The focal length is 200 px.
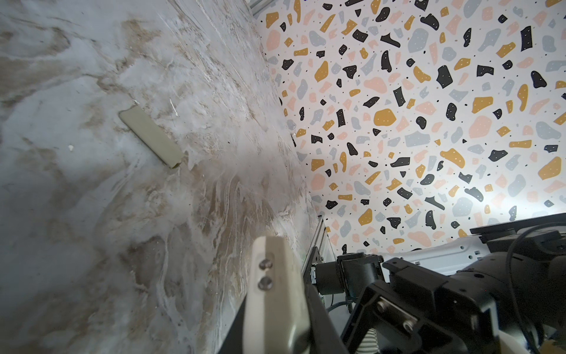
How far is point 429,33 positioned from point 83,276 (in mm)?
864

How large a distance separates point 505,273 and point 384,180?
57.2 cm

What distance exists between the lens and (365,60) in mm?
638

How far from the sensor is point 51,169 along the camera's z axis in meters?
0.119

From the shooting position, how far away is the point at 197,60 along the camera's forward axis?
0.289 metres

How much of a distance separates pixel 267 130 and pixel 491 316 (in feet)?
1.430

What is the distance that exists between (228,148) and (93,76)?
0.535 feet

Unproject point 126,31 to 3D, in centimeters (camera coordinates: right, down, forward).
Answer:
(-14.8, -14.1, 19.3)

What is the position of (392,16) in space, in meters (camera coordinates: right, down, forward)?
(0.340, -0.476, 0.596)

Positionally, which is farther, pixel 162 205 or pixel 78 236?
pixel 162 205

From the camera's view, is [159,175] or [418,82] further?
[418,82]

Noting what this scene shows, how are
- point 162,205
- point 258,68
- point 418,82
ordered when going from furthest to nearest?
point 418,82
point 258,68
point 162,205

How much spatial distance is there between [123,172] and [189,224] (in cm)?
7.0

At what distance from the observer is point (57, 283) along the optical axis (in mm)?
109

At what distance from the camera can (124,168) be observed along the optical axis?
157 millimetres

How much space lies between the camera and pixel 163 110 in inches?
8.20

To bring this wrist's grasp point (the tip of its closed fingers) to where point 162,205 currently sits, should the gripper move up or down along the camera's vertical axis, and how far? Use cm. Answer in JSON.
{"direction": "up", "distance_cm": 3.5}

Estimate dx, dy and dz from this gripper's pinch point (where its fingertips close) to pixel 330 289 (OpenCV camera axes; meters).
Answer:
(0.111, 0.158, 0.335)

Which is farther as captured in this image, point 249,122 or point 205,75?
point 249,122

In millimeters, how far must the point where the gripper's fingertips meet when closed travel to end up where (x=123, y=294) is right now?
113

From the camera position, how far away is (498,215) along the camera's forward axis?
2.015 ft

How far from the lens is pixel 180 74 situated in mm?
247

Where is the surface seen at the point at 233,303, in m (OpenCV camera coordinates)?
(-0.051, 0.123, 0.223)

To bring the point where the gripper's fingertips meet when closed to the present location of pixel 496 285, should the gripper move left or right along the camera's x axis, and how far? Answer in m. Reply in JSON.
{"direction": "right", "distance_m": 0.158}

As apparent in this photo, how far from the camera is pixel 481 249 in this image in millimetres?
358

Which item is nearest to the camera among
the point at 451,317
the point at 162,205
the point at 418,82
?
the point at 451,317

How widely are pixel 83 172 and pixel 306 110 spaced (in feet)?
2.202
